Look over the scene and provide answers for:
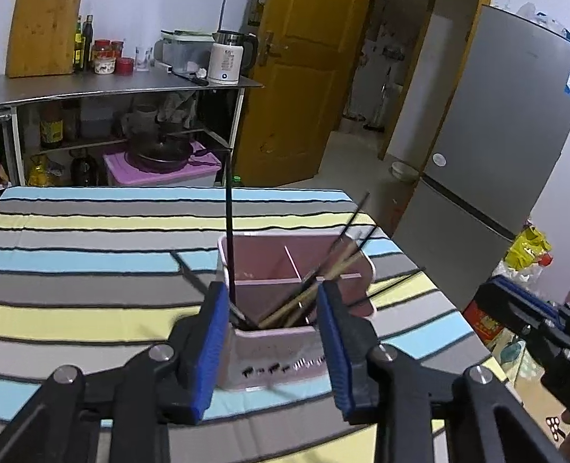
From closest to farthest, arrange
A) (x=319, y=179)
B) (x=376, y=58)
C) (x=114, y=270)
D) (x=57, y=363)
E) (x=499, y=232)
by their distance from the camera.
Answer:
(x=57, y=363), (x=114, y=270), (x=499, y=232), (x=319, y=179), (x=376, y=58)

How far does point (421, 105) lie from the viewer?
8.944ft

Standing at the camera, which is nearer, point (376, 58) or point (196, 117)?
point (196, 117)

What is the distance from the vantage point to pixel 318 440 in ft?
0.939

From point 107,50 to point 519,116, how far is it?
5.612ft

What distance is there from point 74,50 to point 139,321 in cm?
135.0

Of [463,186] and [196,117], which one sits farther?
[196,117]

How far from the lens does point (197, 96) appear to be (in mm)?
1674

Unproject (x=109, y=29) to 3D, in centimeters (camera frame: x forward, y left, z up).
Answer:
(113.6, 81.2, 92.2)

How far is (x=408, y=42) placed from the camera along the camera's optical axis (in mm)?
3194

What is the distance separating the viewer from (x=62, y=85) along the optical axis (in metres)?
0.913

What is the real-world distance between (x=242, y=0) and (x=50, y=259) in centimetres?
176.9

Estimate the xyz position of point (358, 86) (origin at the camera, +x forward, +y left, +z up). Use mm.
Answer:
(3512, -882, 1683)

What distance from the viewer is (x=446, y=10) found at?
216.8 centimetres

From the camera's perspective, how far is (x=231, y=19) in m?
1.539

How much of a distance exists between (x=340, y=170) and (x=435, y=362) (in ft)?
7.880

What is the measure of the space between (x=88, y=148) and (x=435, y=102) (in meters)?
2.777

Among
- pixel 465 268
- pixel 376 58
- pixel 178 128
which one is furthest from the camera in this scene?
pixel 376 58

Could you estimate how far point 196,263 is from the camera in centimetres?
44.2

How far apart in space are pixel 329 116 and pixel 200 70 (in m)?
1.066

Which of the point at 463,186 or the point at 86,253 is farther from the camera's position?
the point at 463,186

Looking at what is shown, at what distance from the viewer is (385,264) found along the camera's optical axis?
0.545m

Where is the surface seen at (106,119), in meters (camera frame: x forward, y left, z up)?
(1.295, 0.832, 0.512)
